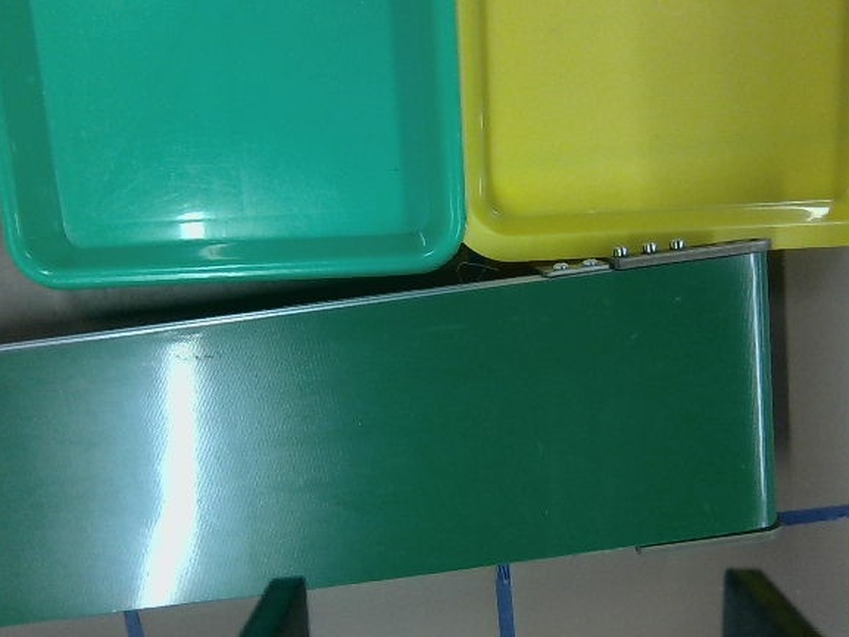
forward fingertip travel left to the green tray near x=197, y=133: 9.4 inches.
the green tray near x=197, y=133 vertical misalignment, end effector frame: Up 5.9 inches.
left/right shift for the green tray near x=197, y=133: Left 6.3 inches.
